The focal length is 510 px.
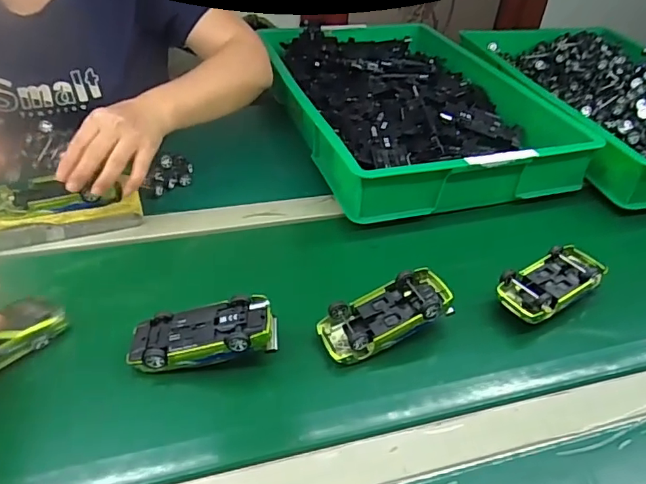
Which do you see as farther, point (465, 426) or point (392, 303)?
point (392, 303)

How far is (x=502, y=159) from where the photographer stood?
25.21 inches

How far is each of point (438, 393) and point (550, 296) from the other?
0.163 metres

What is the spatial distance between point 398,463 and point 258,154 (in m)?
0.708

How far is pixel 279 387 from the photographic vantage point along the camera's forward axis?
0.497 meters

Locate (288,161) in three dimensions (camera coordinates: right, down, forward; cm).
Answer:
(-6.8, -15.8, 100.4)

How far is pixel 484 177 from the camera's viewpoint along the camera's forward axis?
64.4 centimetres

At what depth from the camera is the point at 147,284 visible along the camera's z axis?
2.257ft

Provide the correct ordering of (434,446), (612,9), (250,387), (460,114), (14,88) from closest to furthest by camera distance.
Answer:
1. (434,446)
2. (250,387)
3. (14,88)
4. (460,114)
5. (612,9)

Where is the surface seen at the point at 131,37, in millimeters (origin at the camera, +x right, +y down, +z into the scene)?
(-279, -299, 746)

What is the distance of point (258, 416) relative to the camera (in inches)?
19.68

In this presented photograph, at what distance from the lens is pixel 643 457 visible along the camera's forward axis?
0.432 metres

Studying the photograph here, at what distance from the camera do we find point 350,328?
492 millimetres

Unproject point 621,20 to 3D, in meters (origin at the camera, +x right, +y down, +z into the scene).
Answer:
(0.812, -0.605, 1.392)

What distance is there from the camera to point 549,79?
102.8 centimetres

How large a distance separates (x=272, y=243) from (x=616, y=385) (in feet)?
1.424

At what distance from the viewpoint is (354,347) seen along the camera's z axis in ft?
1.584

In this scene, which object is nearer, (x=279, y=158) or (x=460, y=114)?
(x=460, y=114)

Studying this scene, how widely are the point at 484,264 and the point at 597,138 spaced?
0.268m

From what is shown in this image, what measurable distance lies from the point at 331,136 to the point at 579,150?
339 millimetres

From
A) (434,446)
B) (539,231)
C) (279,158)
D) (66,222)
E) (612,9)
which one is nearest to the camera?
(434,446)

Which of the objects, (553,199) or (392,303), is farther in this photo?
(553,199)

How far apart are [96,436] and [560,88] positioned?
0.983 metres
